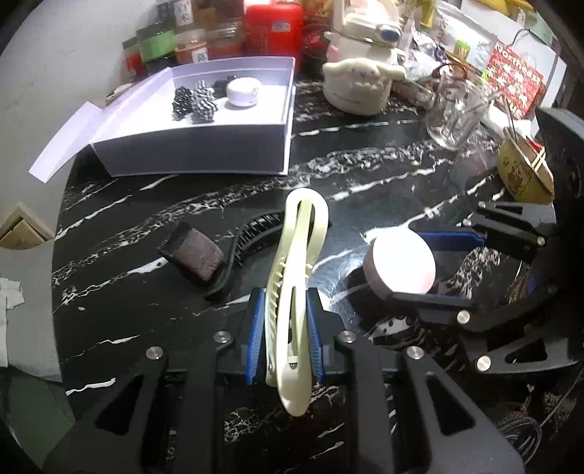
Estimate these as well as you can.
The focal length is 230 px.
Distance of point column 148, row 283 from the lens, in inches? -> 6.2 in.
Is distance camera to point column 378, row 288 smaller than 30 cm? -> Yes.
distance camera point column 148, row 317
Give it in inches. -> 5.7 in.
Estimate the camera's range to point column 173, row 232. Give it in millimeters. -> 138 mm.
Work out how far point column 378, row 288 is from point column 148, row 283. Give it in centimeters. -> 17.2 cm.
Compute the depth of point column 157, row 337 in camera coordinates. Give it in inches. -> 5.4 in.
